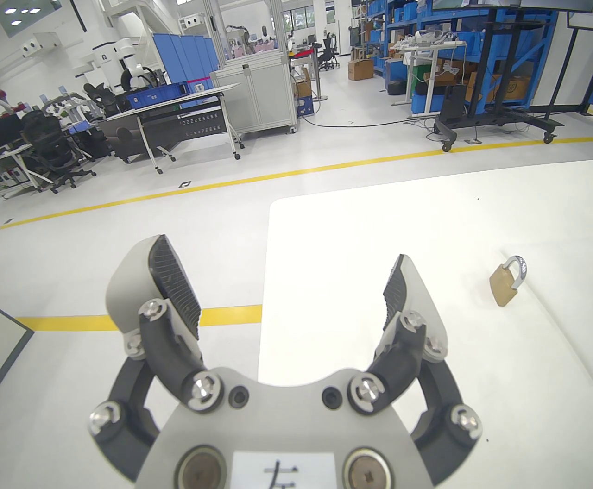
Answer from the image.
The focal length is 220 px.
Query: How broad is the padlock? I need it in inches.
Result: ~1.3 inches
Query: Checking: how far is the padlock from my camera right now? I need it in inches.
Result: ~10.3 inches
